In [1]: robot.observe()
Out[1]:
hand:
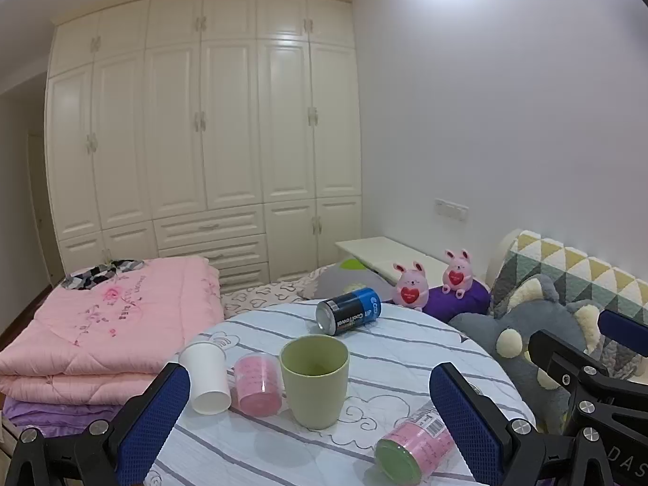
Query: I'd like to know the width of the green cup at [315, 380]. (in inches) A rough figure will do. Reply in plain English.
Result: The span of the green cup at [315, 380] from edge to edge is 3 in.
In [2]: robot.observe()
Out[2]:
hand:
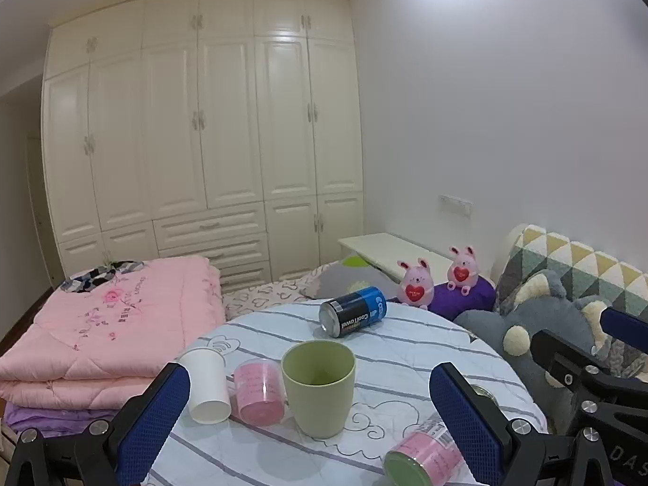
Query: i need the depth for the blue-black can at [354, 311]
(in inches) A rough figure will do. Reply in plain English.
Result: Seen from the camera, the blue-black can at [354, 311] lies at a depth of 19 in.
